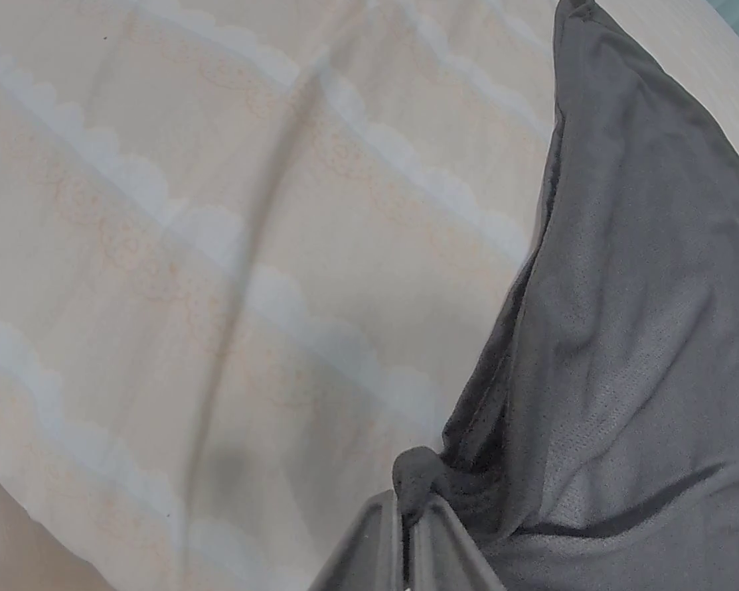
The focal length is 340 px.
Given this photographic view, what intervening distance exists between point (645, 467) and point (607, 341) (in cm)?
6.4

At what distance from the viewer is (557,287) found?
0.373ft

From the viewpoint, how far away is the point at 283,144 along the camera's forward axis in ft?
0.386

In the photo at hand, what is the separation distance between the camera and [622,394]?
11.1cm

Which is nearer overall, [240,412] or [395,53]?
[240,412]

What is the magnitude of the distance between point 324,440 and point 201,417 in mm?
39

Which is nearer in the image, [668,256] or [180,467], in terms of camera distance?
[180,467]

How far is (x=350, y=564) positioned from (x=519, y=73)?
8.96 inches

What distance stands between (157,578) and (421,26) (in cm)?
26.7

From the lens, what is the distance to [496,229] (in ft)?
0.445

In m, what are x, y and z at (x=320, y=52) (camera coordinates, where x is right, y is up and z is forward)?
(-0.022, 0.099, 0.125)

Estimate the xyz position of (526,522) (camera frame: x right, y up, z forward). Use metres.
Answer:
(0.051, -0.075, 0.092)

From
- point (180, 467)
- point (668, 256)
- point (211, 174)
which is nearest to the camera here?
point (180, 467)

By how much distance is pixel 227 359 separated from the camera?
104mm

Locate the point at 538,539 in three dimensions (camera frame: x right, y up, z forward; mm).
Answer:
(57, -84, 92)

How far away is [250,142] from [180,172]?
0.029 m

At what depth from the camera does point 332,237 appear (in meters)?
0.120

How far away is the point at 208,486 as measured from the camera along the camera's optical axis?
0.094 metres

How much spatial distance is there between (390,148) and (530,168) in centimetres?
6.8

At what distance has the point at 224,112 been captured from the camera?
4.92 inches

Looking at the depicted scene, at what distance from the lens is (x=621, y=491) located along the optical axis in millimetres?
107

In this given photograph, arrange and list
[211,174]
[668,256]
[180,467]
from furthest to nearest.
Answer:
1. [668,256]
2. [211,174]
3. [180,467]

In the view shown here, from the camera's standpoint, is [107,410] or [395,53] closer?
[107,410]
